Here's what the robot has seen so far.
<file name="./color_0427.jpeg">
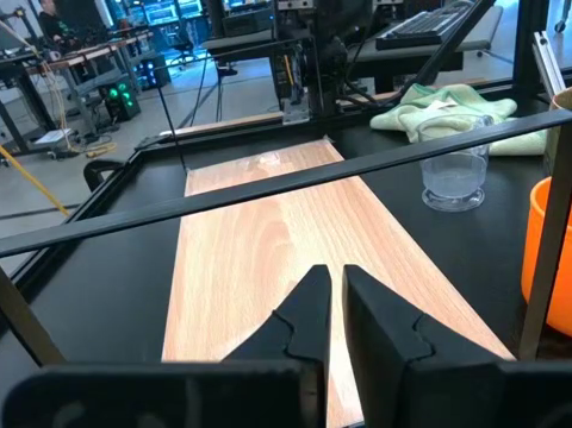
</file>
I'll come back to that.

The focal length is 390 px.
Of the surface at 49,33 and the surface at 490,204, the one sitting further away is the surface at 49,33.
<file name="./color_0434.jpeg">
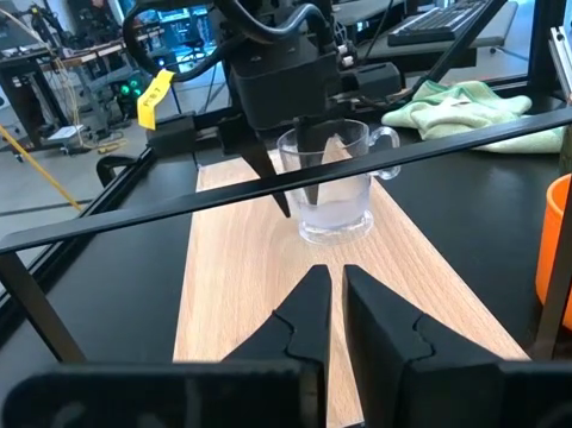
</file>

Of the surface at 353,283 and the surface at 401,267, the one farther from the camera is the surface at 401,267.
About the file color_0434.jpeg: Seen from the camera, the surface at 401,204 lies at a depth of 43 centimetres.
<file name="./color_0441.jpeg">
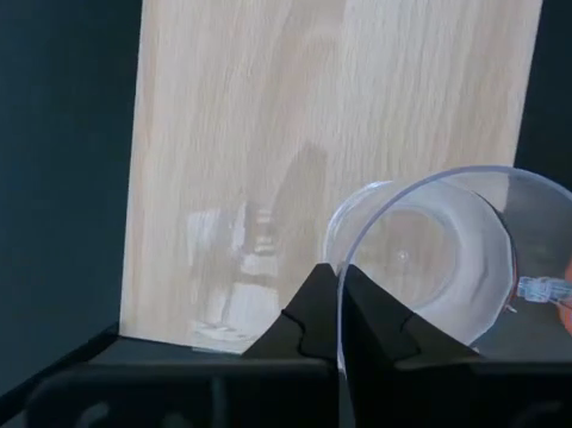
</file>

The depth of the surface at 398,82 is 19 centimetres.
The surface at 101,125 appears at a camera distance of 25 centimetres.
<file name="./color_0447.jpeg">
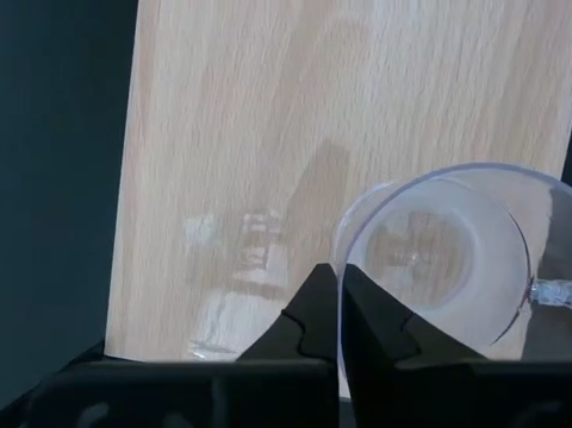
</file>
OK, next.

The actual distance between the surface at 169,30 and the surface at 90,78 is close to 7 centimetres.
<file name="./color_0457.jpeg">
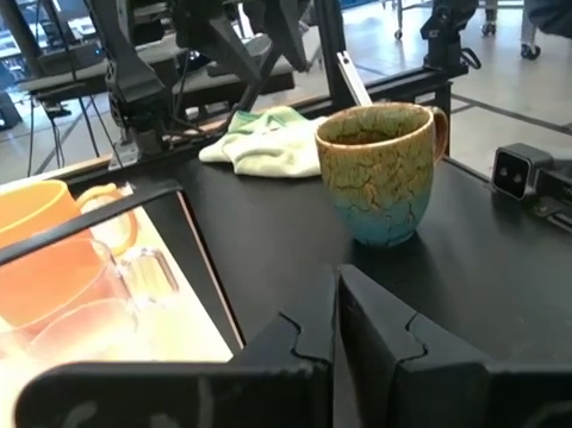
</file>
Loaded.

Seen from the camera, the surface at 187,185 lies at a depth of 58 centimetres.
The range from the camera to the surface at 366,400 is 8 centimetres.
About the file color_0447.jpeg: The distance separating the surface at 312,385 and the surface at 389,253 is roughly 14 centimetres.
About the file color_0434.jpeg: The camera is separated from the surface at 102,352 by 32 centimetres.
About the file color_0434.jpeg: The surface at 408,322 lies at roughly 7 centimetres from the camera.
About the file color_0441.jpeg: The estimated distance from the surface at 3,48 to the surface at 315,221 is 23 centimetres.
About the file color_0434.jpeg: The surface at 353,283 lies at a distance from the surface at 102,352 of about 29 centimetres.
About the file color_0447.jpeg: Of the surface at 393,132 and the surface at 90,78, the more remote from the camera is the surface at 90,78.
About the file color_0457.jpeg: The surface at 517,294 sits 28 centimetres from the camera.
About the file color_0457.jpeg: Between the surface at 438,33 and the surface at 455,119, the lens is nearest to the surface at 438,33.
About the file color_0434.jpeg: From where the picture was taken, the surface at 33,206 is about 315 centimetres away.
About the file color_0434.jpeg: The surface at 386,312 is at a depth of 7 centimetres.
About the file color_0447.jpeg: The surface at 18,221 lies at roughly 23 centimetres from the camera.
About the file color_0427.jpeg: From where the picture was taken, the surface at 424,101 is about 66 centimetres away.
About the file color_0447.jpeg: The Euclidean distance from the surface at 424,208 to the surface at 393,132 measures 4 centimetres.
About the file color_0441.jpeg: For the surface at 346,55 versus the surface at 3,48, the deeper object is the surface at 3,48.
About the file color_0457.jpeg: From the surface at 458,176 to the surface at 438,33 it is 47 centimetres.
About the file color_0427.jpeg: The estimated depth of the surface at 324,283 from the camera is 9 centimetres.
